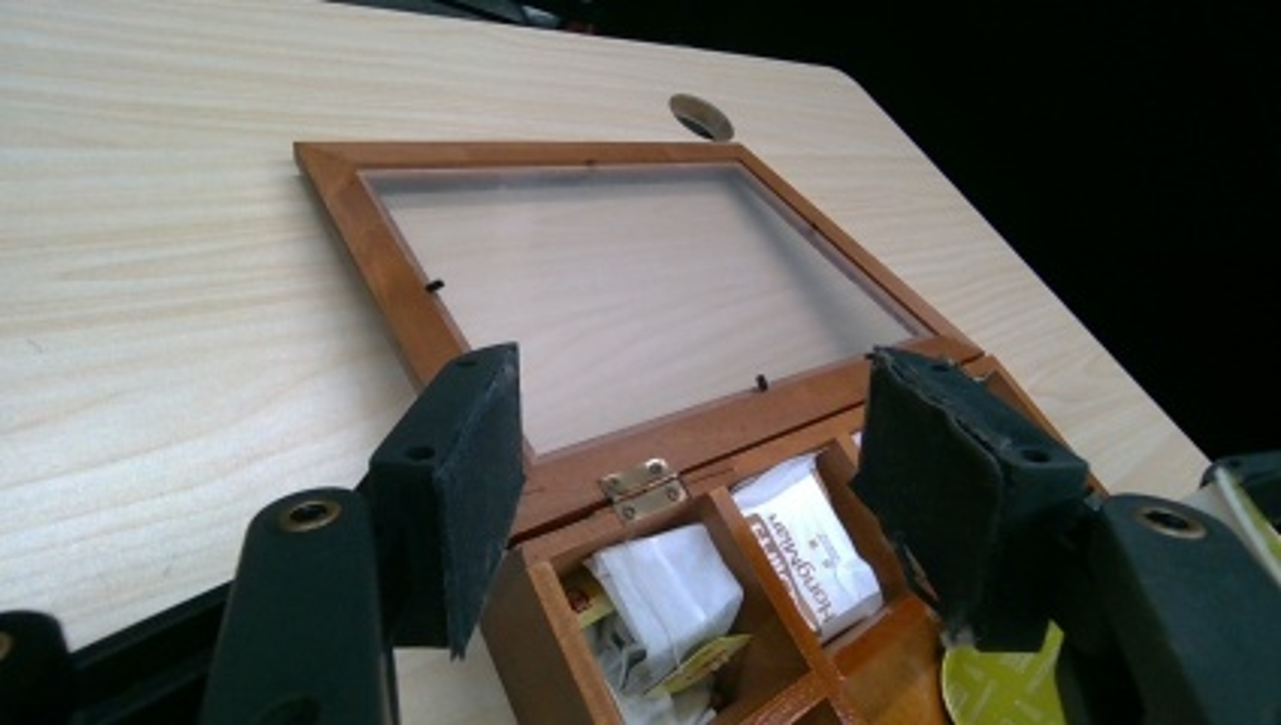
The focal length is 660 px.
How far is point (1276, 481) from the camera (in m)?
0.20
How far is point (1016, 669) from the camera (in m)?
0.23
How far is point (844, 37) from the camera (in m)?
1.18
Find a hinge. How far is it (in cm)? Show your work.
Pixel: (642, 490)
Endpoints: (634, 469), (656, 512)
Apparent size = √((656 - 634)² + (512 - 469)²) = 48 px
Actual size ≈ 1.4 cm
Depth = focal length · actual size / apparent size = 660 · 1.4 / 48 = 19.2 cm
